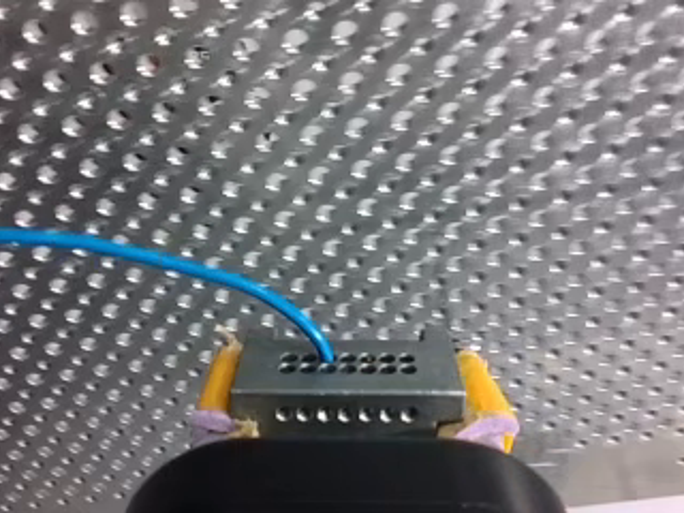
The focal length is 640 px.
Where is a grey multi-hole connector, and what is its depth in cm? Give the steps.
Position in the image: (390, 390)
Endpoints: (233, 385), (460, 382)
Apparent size = sqrt((460 - 233)^2 + (385 - 382)^2) = 227 px
Real size ≈ 4.2 cm
Distance = focal length * real size / apparent size = 640 * 4.2 / 227 = 11.8 cm
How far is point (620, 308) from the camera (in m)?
0.333
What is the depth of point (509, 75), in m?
0.262
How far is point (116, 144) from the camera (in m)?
0.280
